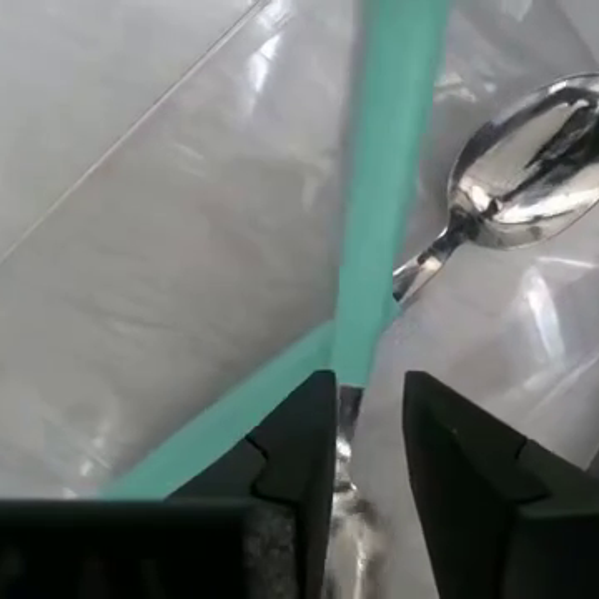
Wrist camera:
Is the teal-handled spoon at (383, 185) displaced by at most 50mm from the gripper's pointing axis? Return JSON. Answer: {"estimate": true}
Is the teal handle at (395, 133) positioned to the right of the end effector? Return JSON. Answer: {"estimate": true}
